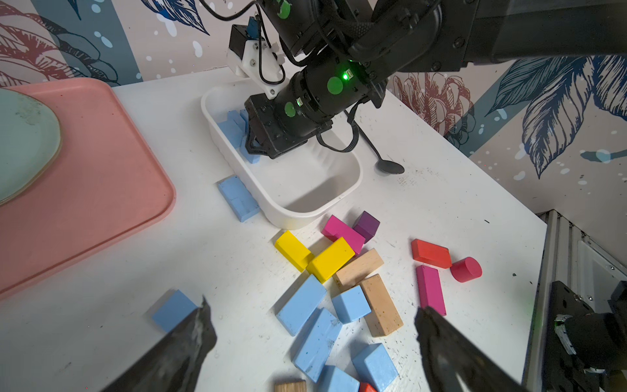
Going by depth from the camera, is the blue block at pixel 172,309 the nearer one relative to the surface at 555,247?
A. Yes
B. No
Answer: A
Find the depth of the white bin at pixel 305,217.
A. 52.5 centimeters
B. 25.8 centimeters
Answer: B
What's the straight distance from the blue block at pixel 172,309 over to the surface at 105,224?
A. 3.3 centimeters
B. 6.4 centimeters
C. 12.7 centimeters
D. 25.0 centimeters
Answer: C
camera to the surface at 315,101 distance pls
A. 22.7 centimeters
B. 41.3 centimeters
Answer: A
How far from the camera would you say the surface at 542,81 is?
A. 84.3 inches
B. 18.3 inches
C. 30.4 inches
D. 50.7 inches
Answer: B
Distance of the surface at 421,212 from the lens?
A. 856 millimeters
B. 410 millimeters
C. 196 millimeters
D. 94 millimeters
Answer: B
